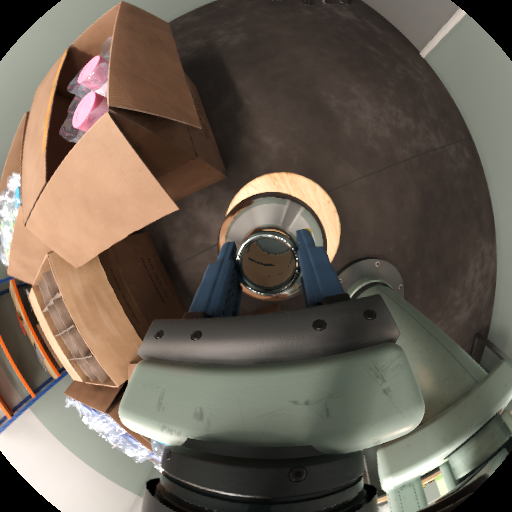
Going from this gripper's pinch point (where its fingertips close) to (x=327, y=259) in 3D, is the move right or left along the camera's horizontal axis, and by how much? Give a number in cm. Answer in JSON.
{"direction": "right", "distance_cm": 3.0}

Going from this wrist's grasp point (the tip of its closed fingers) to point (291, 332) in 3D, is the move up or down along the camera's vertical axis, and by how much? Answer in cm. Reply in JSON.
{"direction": "down", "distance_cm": 2.8}

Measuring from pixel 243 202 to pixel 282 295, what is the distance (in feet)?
0.316

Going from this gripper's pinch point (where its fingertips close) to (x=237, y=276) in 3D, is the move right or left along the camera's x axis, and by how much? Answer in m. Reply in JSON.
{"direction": "left", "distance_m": 0.023}

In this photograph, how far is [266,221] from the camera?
0.161 m

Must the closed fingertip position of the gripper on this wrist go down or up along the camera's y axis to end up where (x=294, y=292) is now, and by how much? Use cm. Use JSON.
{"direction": "down", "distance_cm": 3.9}

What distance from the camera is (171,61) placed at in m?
0.301

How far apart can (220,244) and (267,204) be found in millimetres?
59

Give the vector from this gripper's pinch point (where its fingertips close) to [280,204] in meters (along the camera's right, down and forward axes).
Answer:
(0.012, -0.041, 0.012)

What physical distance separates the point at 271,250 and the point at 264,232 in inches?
11.76

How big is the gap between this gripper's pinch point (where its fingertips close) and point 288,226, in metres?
0.028

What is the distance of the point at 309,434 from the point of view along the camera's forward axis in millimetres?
29

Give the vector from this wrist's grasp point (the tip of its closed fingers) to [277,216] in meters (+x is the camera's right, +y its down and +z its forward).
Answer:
(0.009, -0.029, 0.008)

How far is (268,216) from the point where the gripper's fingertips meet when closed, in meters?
0.031

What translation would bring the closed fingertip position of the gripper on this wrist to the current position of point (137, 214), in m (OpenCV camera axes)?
(-0.262, -0.084, 0.201)

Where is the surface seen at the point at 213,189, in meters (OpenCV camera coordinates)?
(-0.209, -0.327, 0.901)

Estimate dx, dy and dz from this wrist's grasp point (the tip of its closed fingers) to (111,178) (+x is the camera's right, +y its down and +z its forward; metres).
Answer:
(-0.282, -0.142, 0.121)

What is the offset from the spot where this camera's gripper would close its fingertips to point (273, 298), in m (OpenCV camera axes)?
(0.008, 0.046, 0.034)

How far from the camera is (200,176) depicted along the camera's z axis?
719mm

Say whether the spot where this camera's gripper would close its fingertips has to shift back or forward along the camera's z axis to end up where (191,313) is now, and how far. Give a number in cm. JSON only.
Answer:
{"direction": "back", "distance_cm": 6.7}
